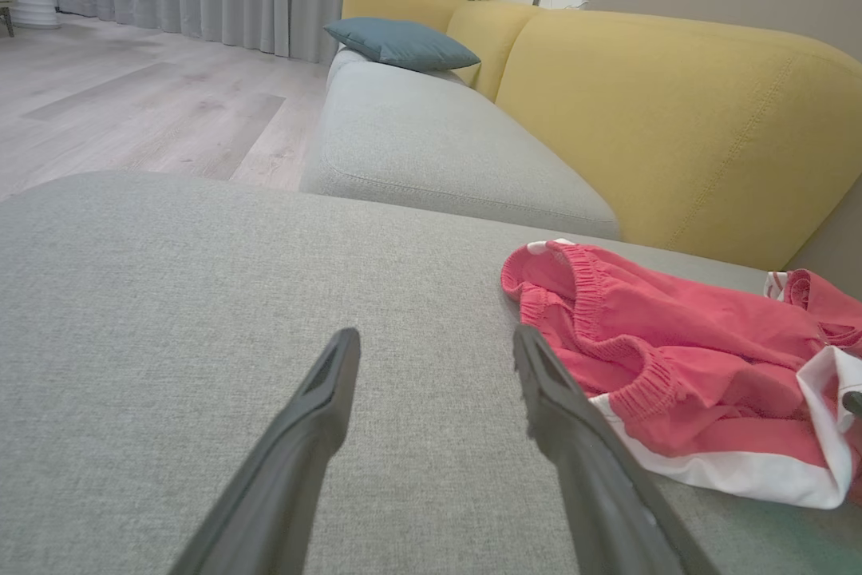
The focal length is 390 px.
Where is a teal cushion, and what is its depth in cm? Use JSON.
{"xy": [403, 43], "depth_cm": 146.0}
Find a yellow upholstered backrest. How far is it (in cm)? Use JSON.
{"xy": [689, 119], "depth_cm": 64.1}
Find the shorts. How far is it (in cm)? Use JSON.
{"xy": [665, 319], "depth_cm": 24.5}
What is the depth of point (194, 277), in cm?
25.0
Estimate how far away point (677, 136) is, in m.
0.661
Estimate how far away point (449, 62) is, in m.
1.568
